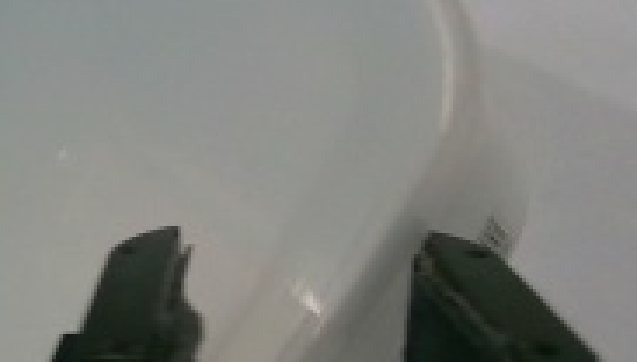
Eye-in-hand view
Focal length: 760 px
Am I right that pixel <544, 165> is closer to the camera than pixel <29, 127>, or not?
no

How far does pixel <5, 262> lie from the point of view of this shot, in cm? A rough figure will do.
approx. 16 centimetres

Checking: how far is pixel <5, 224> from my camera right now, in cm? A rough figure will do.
approx. 16 centimetres

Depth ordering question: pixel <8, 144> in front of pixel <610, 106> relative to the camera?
yes

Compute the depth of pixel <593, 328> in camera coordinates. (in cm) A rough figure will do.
approx. 17 centimetres

